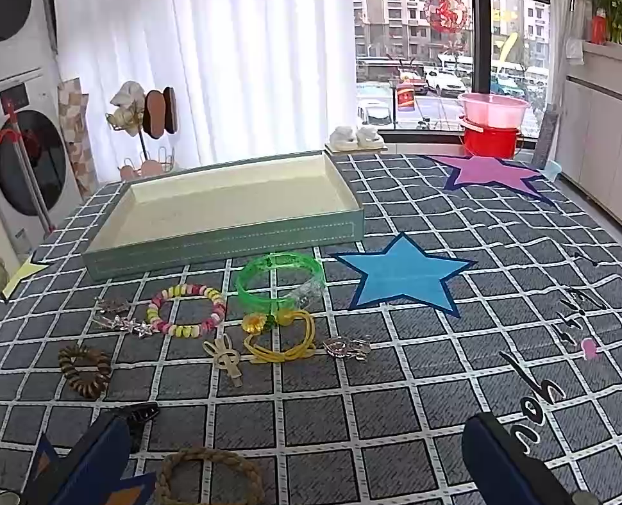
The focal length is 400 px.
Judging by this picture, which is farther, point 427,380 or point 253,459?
point 427,380

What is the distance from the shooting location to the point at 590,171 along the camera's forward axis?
163.2cm

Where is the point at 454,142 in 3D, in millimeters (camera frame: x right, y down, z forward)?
(811, -642, 2091)

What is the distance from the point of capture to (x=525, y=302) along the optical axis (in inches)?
11.76

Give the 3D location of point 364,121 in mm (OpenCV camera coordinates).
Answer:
(296, -728, 2087)

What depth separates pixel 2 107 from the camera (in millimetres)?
1175

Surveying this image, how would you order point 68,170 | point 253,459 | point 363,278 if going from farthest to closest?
1. point 68,170
2. point 363,278
3. point 253,459

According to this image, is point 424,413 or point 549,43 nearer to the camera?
point 424,413

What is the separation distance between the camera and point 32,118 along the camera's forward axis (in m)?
1.39

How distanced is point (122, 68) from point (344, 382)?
2148mm

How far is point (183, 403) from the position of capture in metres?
0.23

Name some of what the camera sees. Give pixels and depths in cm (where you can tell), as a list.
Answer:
- braided tan ring (210, 480)
- green bangle (279, 278)
- pastel bead bracelet (184, 310)
- flower (279, 339): 28.2 cm
- table (433, 380): 23.8 cm
- shallow green tray (228, 246): 37.5 cm

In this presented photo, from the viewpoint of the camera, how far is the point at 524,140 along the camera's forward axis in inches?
78.39

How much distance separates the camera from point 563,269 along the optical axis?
0.34 m

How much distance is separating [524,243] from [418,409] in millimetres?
249

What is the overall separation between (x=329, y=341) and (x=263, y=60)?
71.71 inches

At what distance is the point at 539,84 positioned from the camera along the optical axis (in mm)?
1901

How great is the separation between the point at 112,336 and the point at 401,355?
23.0 centimetres
